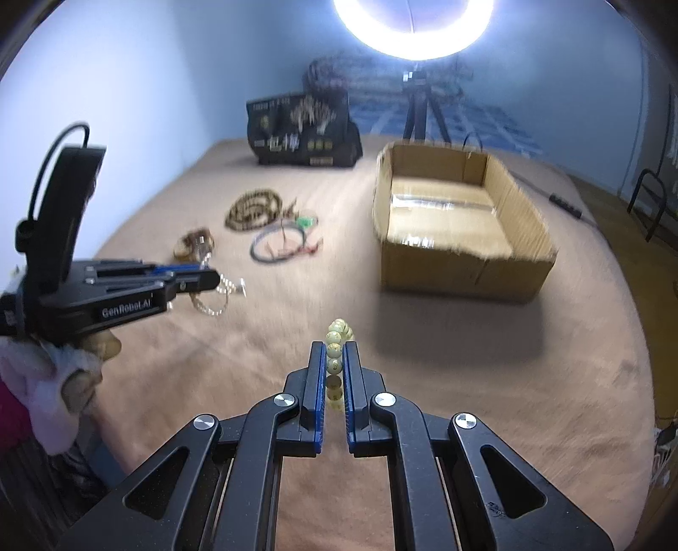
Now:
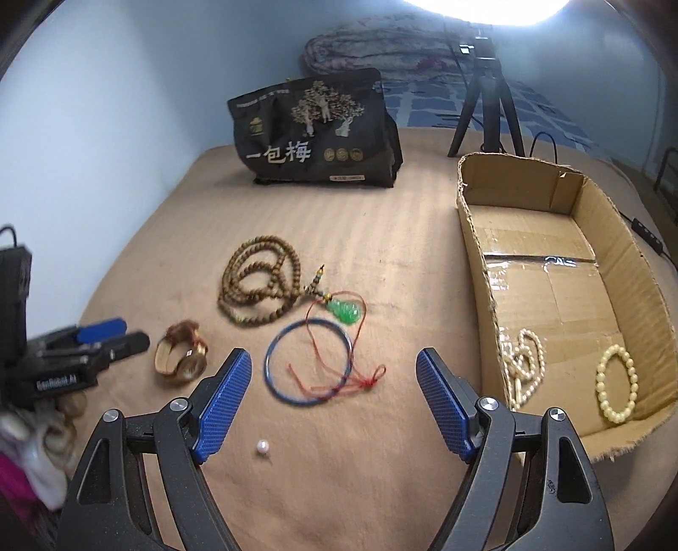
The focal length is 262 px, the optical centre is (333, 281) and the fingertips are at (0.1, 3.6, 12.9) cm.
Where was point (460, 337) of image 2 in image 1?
[374, 233]
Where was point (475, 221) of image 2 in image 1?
[399, 183]
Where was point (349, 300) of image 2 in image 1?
[309, 217]
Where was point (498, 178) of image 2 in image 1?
[417, 159]
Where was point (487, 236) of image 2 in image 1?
[404, 190]
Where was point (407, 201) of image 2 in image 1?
[358, 174]
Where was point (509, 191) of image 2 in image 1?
[428, 167]
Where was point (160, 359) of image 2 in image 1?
[178, 250]
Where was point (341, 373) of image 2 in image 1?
[297, 247]
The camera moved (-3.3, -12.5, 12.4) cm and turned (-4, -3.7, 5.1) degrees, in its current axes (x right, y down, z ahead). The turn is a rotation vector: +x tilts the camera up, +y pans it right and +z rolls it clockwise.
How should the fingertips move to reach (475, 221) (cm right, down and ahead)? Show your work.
Same point in image 1: (399, 183)
Lens distortion: too large to triangulate
Estimated depth ≈ 23.0 cm
Right of the camera ≈ 14.2 cm
Down from the camera ≈ -6.0 cm
Offset = (right, down, depth) - fingertips = (14.2, -6.0, 23.0) - (0.1, 3.6, 12.9) = (14.1, -9.6, 10.1) cm
Is that point where the fingertips would close? no
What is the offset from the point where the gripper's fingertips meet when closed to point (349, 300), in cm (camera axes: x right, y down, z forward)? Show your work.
Same point in image 1: (309, 217)
Lens distortion: small
Corrected for the turn = (309, 217) rotated by (4, 3.7, -5.1) degrees = (319, 199)
Parallax in y = 199 - 300 = -101 px
Pixels from centre = 199 - 281 = -82 px
Depth = (focal length * move down - pixels from centre * move ahead) / parallax = (262 * (-12.5) - (-82) * 12.4) / (-101) = (-3275 - (-1016.8)) / (-101) = -2258.2 / (-101) = 22.4 cm
Right of the camera = (x - centre x) * depth / focal length = (349 - 333) * 22.4 / 262 = 1.4 cm
Down from the camera = (y - centre y) * depth / focal length = (300 - 281) * 22.4 / 262 = 1.6 cm
Offset = (right, down, depth) - fingertips = (1.4, 1.6, 22.4) - (0.1, 3.6, 12.9) = (1.3, -2.0, 9.5) cm
Is that point where the fingertips would close? no
